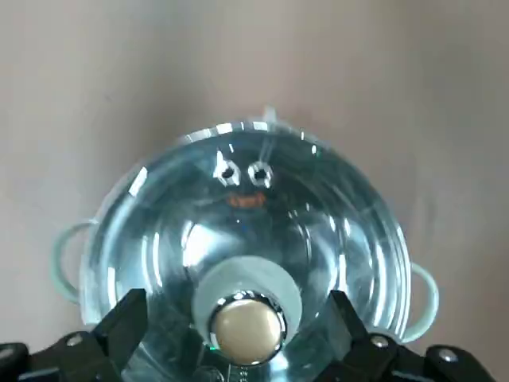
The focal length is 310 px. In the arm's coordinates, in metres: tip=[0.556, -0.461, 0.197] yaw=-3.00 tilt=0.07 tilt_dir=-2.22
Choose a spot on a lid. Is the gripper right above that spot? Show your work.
Lid: pixel (239, 227)
Where the gripper would land: (239, 295)
Offset right in the picture ~ -0.001 m
Offset up in the picture ~ 0.019 m
Picture right, in the arm's axes = (cos(yaw), sin(yaw)) = (cos(-3.00), sin(-3.00)) = (-0.990, -0.141)
Picture up, in the arm's axes = (-sin(yaw), cos(yaw)) = (0.141, -0.990)
Move = offset right * picture right + offset up * picture up = -0.001 * (-0.990, -0.141) + 0.019 * (0.141, -0.990) = (0.004, -0.019) m
New position = tip + move = (0.556, -0.461) + (0.004, -0.019) = (0.560, -0.480) m
Length of the move = sqrt(0.004**2 + (-0.019)**2) = 0.019 m
Lined up (within 0.02 m)? 0.019 < 0.02, so yes
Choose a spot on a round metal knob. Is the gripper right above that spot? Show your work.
Round metal knob: pixel (248, 329)
Where the gripper would land: (239, 295)
Offset right in the picture ~ 0.005 m
Offset up in the picture ~ -0.016 m
Picture right, in the arm's axes = (cos(yaw), sin(yaw)) = (cos(-3.00), sin(-3.00)) = (-0.990, -0.141)
Picture up, in the arm's axes = (-sin(yaw), cos(yaw)) = (0.141, -0.990)
Move = offset right * picture right + offset up * picture up = 0.005 * (-0.990, -0.141) + (-0.016) * (0.141, -0.990) = (-0.007, 0.015) m
New position = tip + move = (0.556, -0.461) + (-0.007, 0.015) = (0.549, -0.446) m
Length of the move = sqrt((-0.007)**2 + 0.015**2) = 0.017 m
Lined up (within 0.02 m)? 0.017 < 0.02, so yes
